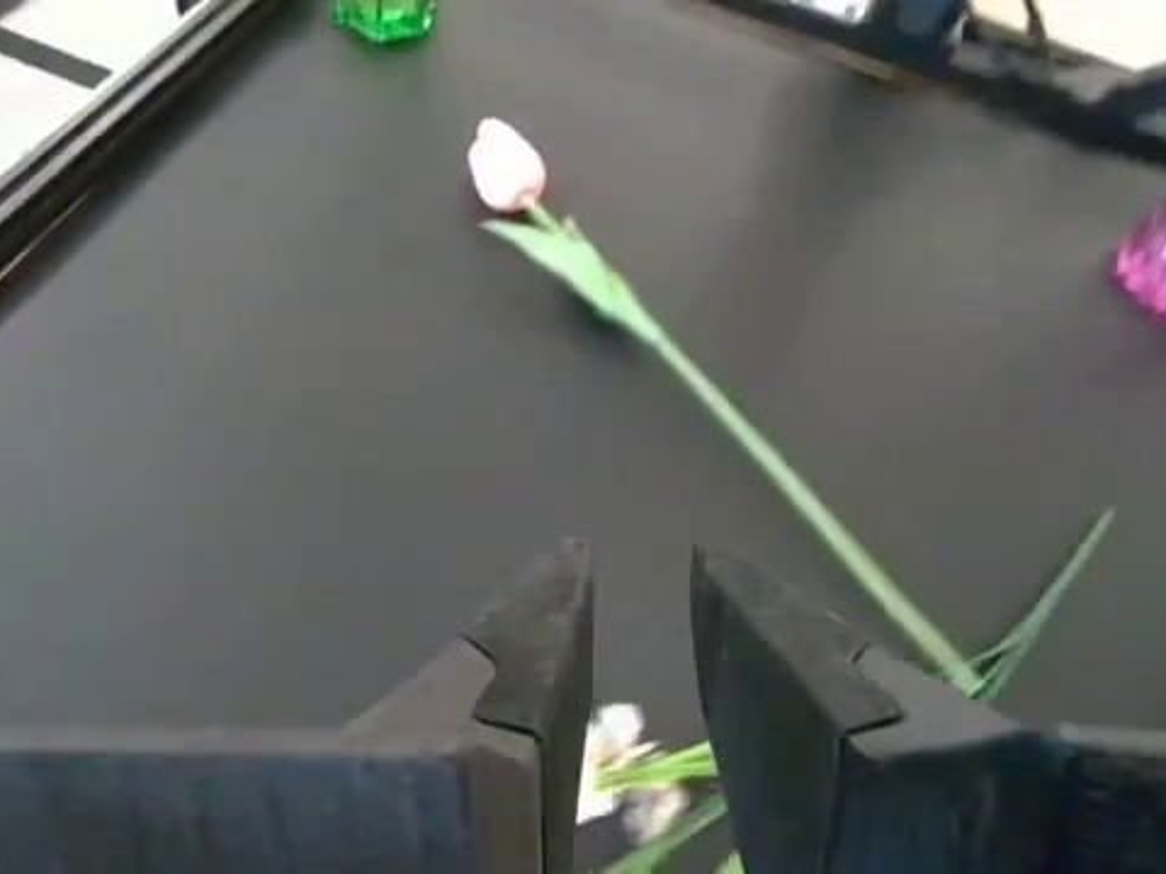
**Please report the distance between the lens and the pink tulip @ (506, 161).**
389 mm.

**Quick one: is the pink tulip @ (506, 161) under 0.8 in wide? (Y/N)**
N.

